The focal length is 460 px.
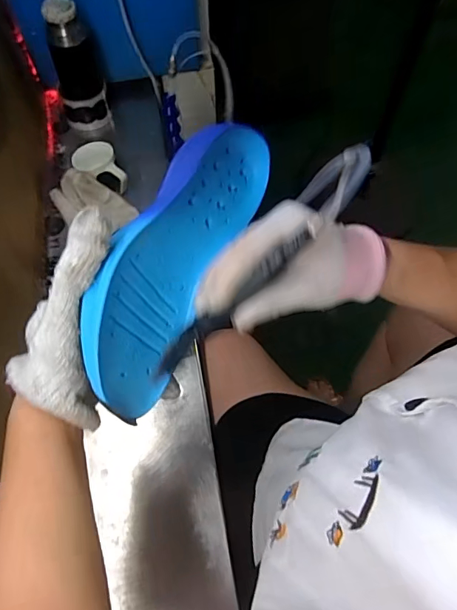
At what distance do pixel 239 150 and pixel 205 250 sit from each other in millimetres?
95

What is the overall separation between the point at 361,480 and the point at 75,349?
19.1 cm

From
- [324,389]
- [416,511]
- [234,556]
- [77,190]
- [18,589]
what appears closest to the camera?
[416,511]

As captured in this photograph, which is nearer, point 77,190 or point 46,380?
point 46,380

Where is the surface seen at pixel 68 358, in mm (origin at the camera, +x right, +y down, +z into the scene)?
(-105, 35, 296)

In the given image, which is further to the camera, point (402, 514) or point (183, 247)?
point (183, 247)

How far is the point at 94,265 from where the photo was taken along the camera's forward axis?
30.1cm

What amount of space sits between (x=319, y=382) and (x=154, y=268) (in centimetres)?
79.2

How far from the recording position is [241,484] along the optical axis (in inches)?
21.04

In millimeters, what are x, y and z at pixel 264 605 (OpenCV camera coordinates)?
(17, 145, 220)

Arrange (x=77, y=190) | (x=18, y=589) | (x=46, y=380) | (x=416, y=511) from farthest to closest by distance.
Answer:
(x=77, y=190)
(x=46, y=380)
(x=18, y=589)
(x=416, y=511)

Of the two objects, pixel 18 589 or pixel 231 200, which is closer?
pixel 18 589

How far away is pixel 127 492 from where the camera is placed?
51.5 cm

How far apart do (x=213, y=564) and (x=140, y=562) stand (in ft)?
0.255

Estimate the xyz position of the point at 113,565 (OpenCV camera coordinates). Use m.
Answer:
(-0.120, 0.273, 0.475)

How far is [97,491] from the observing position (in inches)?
20.13

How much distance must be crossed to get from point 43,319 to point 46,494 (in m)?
0.110

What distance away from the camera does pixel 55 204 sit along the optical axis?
698mm

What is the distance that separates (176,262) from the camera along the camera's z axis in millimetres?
365

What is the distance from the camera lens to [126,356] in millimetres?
325

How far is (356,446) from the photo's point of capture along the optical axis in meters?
0.261

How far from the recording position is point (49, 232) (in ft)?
2.237
